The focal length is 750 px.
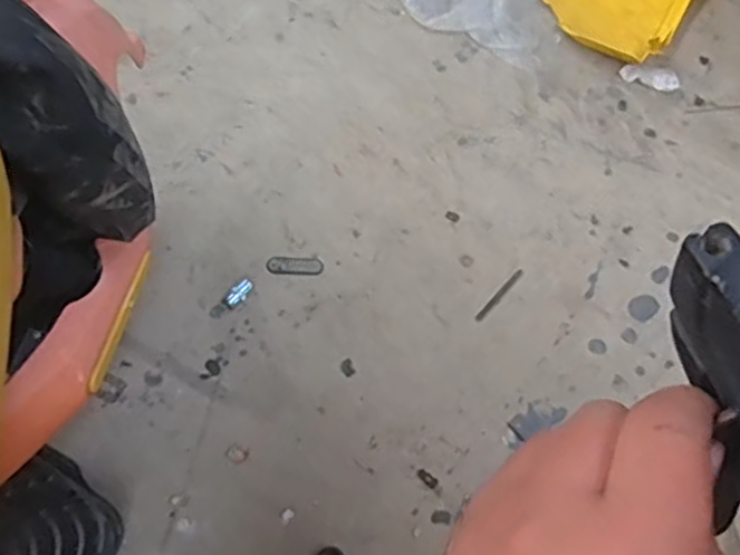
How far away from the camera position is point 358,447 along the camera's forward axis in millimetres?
858

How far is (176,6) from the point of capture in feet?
3.736

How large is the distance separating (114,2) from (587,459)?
1.151 metres

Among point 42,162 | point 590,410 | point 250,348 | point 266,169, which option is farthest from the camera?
point 266,169

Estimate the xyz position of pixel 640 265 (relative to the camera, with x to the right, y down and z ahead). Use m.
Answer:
(0.356, -0.017, 0.982)

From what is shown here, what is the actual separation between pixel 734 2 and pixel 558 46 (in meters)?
0.337

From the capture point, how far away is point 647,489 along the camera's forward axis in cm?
19.2

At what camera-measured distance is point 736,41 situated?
117.3 centimetres

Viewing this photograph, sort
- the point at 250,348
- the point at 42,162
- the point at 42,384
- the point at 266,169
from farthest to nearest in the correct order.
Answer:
the point at 266,169 > the point at 250,348 > the point at 42,384 > the point at 42,162

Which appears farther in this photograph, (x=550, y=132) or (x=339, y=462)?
(x=550, y=132)

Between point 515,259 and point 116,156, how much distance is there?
0.601 meters

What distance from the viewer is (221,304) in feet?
3.040

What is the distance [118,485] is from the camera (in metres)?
0.827

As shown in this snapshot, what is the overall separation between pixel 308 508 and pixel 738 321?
0.689 meters

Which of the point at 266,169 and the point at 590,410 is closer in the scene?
the point at 590,410

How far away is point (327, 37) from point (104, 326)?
647mm

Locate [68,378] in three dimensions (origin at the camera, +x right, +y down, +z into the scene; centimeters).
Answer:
(-24.5, 8.1, 61.6)

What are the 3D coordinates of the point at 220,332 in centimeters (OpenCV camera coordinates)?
(-18.1, 6.6, 91.2)

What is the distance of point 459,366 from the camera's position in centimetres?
90.3

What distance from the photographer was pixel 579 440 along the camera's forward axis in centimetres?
22.1

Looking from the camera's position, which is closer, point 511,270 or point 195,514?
point 195,514

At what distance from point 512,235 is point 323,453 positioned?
14.83 inches

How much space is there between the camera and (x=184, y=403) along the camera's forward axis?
0.869 metres
